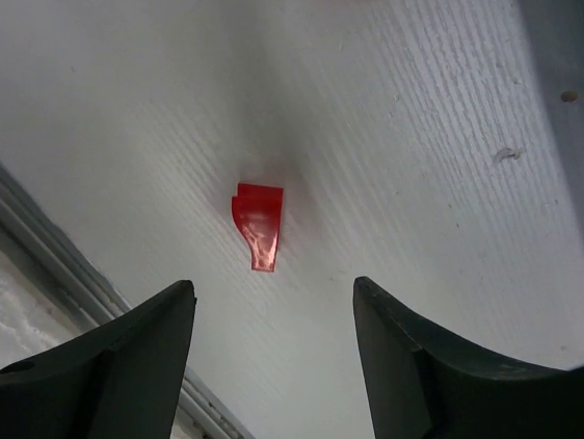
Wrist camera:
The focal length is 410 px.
Please report the distance between the lens and the small red wedge at pixel (260, 223). [millimeters] Tell me briefly.
=> Close to 163 mm.
Can you tell how far the metal rail at pixel (48, 242) is from the camera in millimeters? Tell me briefly.
=> Around 185 mm.
If you measured from the camera, how much farther would point (280, 428) be than point (103, 268) in millimeters? Tell me briefly.
=> Something like 44 mm.
What's the camera depth reading for point (120, 365) in millimeters? Tell me briefly.
=> Around 82 mm.
Determine the distance from the metal rail at pixel (48, 242) to the small red wedge at pixel (260, 223). [millimeters] Tell me briefly.
=> Straight line: 102 mm.
Point (514, 0) — depth in millimeters? Tell me briefly.
=> That's 137 mm.
Is point (139, 87) nearer than 300 mm to the camera or not? (Y/N)
=> Y.
